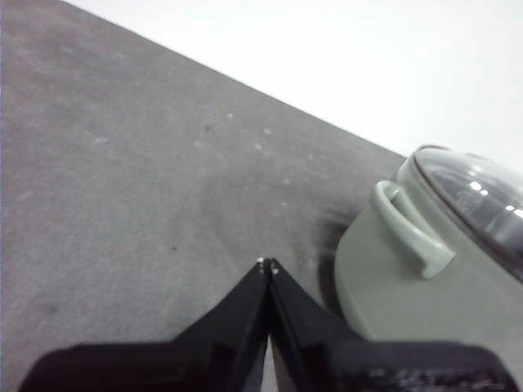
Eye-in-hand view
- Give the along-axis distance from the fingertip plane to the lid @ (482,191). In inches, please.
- approximately 9.3 in
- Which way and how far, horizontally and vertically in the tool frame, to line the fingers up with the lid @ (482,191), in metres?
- 0.215 m to the right; 0.054 m down
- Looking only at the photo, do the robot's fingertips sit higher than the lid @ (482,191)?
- no
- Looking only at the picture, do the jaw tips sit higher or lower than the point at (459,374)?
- higher
